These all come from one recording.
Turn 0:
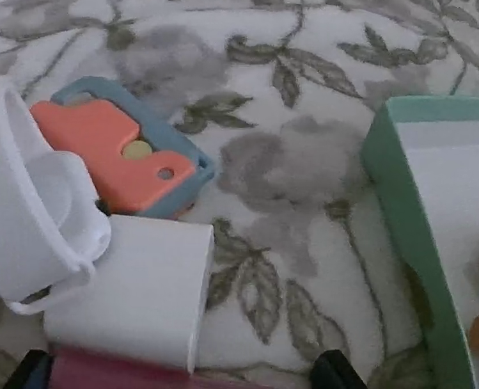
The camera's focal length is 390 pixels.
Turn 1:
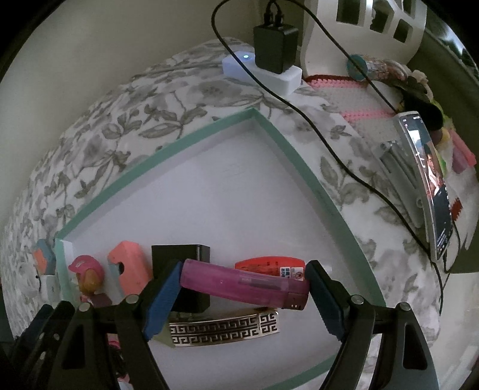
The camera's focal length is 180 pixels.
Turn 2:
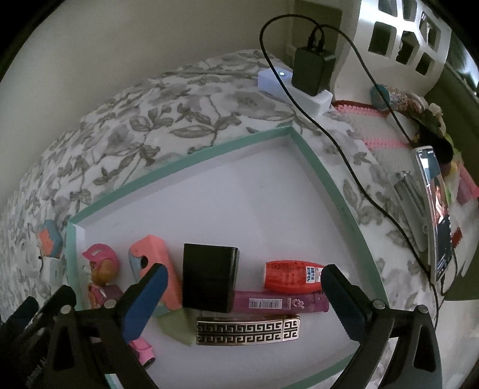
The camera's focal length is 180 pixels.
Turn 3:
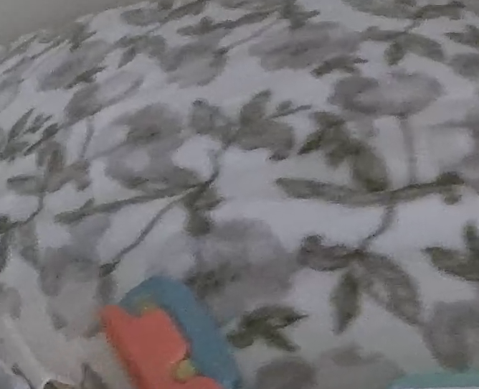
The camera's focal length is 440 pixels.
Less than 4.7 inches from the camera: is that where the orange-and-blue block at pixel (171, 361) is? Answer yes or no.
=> No.
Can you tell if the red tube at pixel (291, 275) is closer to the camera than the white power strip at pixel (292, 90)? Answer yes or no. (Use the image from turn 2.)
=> Yes.
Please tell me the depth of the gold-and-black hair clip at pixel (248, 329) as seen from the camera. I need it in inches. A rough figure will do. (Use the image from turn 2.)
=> About 5 inches.
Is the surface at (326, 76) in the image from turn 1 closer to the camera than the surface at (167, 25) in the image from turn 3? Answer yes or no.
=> Yes.
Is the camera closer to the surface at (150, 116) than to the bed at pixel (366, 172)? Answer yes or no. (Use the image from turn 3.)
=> No.
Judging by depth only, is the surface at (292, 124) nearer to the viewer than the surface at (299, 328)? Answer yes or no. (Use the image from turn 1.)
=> No.
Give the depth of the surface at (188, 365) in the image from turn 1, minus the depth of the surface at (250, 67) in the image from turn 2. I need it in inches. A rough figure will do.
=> -7 inches.
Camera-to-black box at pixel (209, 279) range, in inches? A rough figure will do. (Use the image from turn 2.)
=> About 5 inches.
